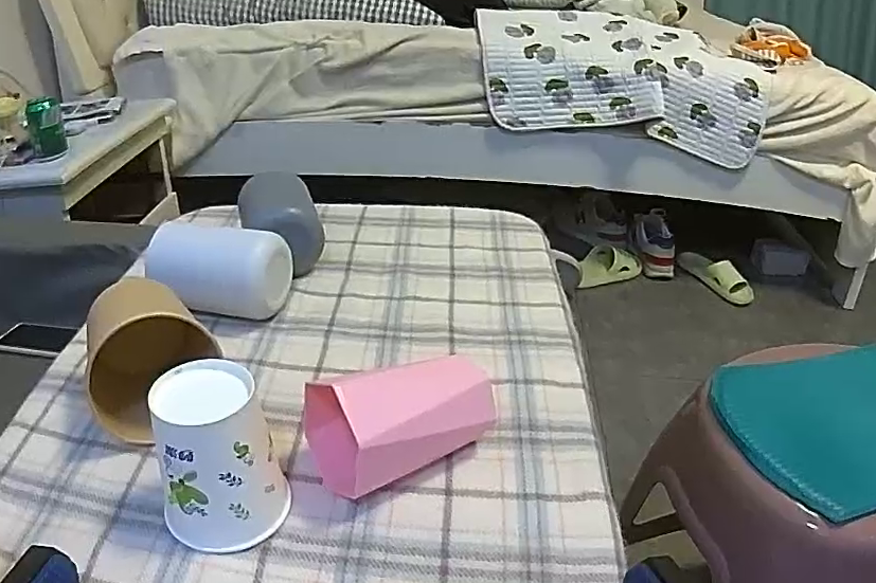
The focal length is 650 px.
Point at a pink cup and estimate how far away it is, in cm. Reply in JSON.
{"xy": [398, 424], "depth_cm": 32.9}
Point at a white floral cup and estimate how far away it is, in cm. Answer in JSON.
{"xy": [218, 458], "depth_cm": 30.0}
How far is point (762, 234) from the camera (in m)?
1.630
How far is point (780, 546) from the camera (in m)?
0.388
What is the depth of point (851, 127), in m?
1.127
